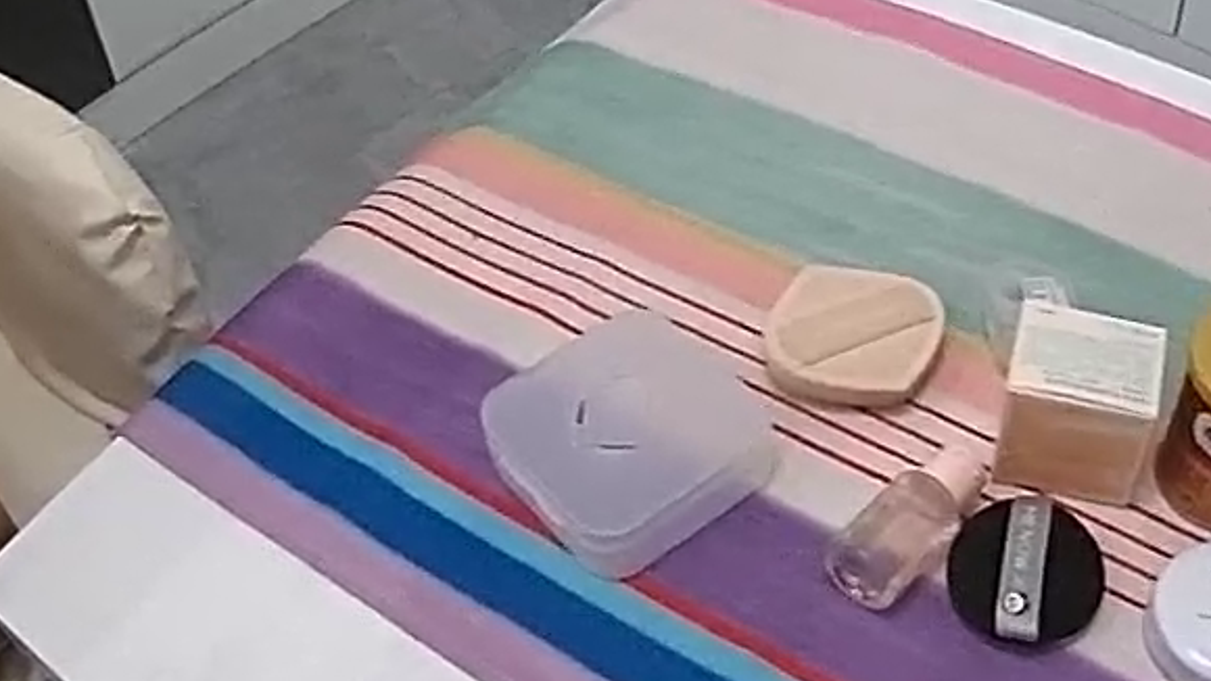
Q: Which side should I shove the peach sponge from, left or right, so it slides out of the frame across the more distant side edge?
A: right
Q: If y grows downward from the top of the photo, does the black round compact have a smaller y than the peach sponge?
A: no
